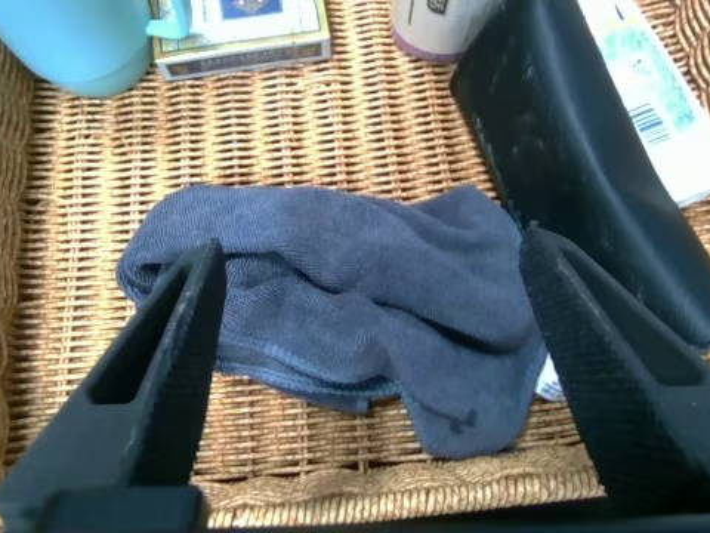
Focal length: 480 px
Query: Need depth of the grey cloth at (343, 302) from the camera. Answer in meters. Leave out the unit.
Result: 0.225
Query: the point at (698, 495) or the point at (336, 175) nearer to camera
Result: point at (698, 495)
Query: The grey cloth at (343, 302) from the point at (361, 261), distance (meters)? Leave out the unit.
Result: 0.021
Query: depth check: the point at (361, 261) vs the point at (98, 468), which is farther
Result: point at (361, 261)
